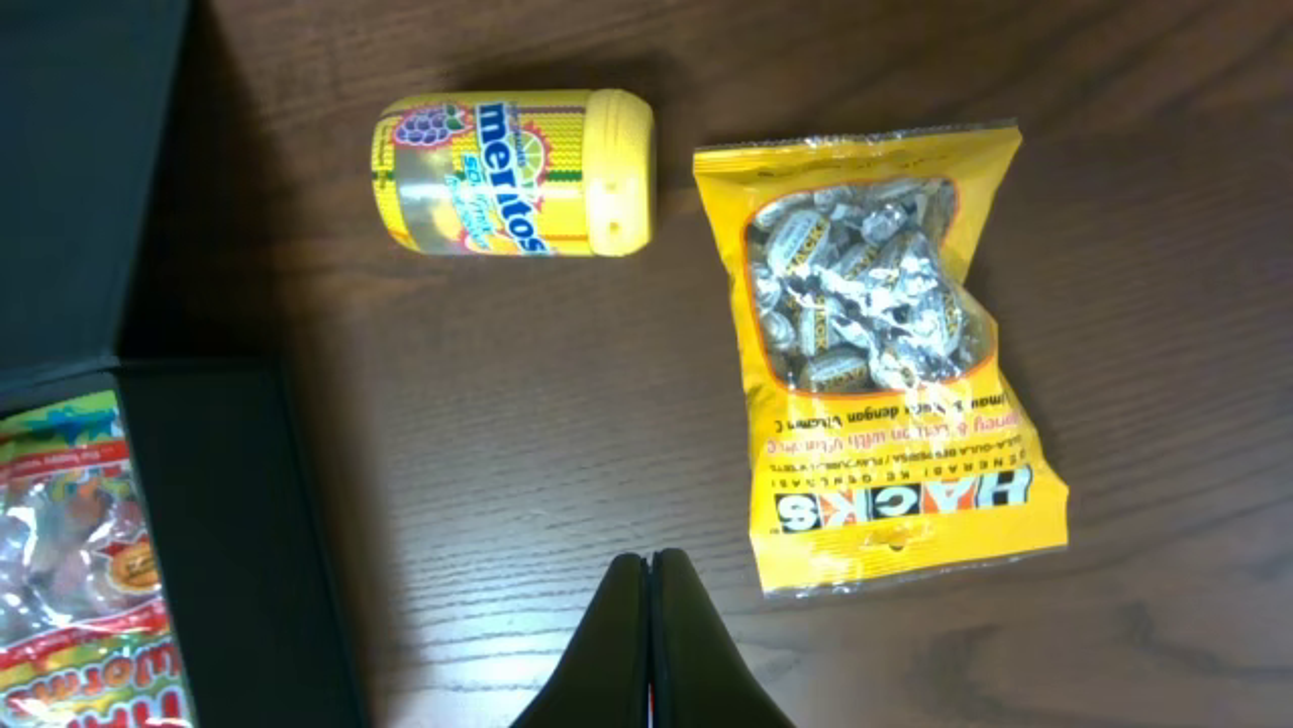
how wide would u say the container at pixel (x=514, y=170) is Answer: About 5.3 cm
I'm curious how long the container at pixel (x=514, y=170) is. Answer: About 9.3 cm
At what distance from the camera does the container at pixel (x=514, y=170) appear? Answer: About 21.1 cm
